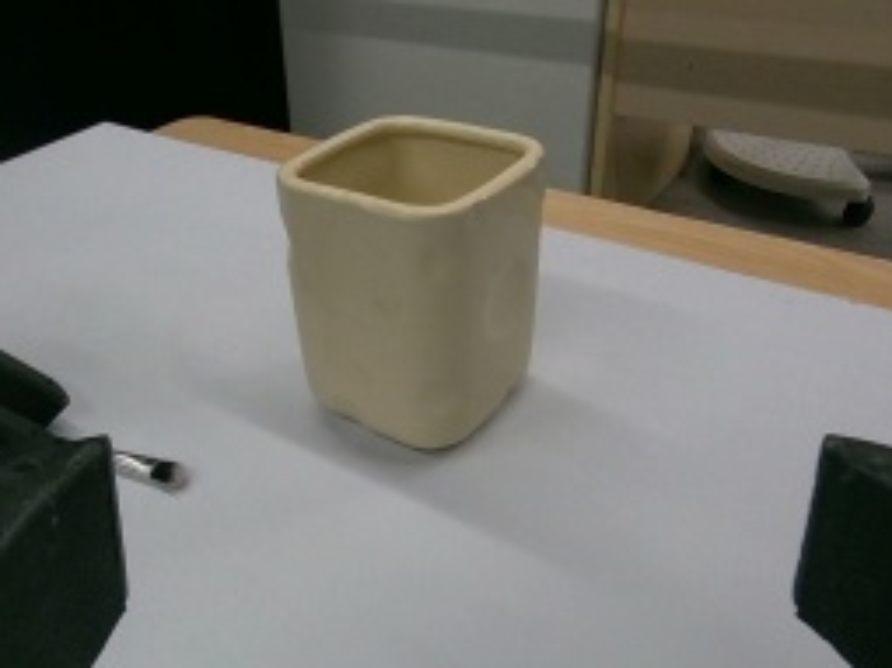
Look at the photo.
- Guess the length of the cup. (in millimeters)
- 134 millimeters
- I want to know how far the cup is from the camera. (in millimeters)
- 267 millimeters
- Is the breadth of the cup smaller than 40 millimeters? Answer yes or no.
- no
